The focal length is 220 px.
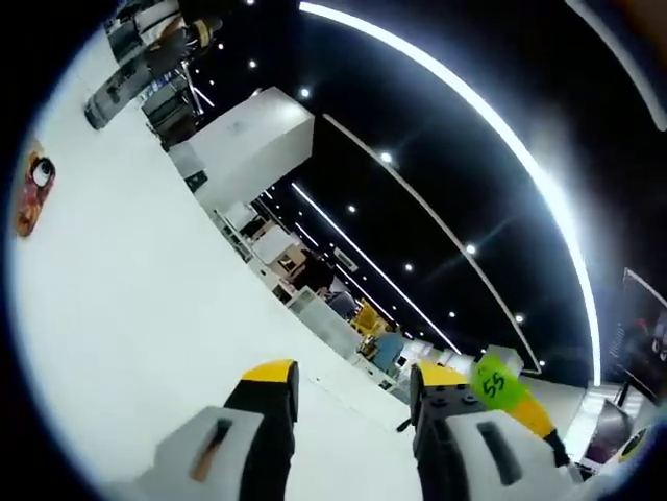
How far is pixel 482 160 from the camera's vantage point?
1.925 m

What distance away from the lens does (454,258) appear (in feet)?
10.882

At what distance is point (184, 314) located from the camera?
17.5 cm

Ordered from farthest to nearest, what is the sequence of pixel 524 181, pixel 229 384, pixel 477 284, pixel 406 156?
pixel 477 284 → pixel 406 156 → pixel 524 181 → pixel 229 384

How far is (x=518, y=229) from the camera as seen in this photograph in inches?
82.95

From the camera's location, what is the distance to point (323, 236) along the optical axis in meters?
5.666

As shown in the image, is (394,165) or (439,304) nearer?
(394,165)

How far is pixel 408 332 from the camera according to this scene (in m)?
5.307

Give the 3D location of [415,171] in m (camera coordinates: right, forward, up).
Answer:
(0.883, 2.744, 1.148)

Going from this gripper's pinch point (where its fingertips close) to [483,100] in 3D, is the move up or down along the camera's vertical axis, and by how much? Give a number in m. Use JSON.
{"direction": "up", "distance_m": 1.149}

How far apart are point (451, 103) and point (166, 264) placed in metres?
2.492

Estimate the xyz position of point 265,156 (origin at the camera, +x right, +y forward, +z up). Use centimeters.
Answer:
(-109.8, 247.7, 129.3)

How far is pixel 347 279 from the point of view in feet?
17.749

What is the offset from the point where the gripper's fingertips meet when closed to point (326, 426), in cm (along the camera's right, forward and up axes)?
(-2.7, 8.8, -16.0)

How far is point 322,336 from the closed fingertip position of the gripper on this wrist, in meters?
1.418

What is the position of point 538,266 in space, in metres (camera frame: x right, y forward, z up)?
(2.511, 2.136, -0.138)

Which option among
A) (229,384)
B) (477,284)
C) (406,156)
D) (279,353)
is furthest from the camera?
(477,284)

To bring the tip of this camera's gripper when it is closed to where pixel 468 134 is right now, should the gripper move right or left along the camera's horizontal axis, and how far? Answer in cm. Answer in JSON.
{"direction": "right", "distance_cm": 125.1}

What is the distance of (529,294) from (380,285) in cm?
352.7

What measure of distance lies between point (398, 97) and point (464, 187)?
1346 mm

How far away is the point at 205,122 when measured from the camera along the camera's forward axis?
7.416 feet

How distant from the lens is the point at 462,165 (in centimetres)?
216.8

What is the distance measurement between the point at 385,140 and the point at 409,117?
22.34 inches

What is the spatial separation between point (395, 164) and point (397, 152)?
0.663 feet

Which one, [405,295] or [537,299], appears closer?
[537,299]

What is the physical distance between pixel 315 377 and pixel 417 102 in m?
2.614
